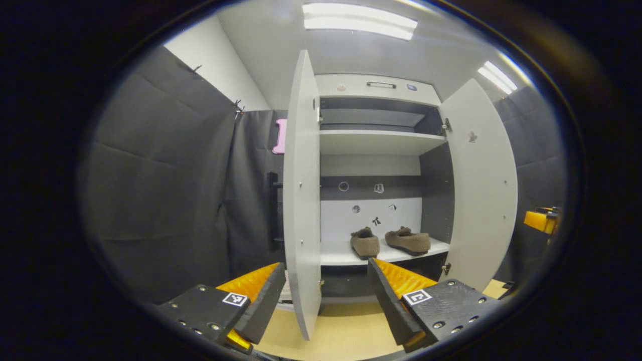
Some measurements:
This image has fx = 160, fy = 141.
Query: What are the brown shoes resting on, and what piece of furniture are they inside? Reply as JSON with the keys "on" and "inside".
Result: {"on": "shelf", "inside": "cabinet"}
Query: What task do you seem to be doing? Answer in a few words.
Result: Putting away or taking out shoes
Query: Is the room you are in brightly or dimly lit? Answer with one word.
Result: Brightly
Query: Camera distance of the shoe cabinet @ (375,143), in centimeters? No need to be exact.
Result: approx. 60 centimetres
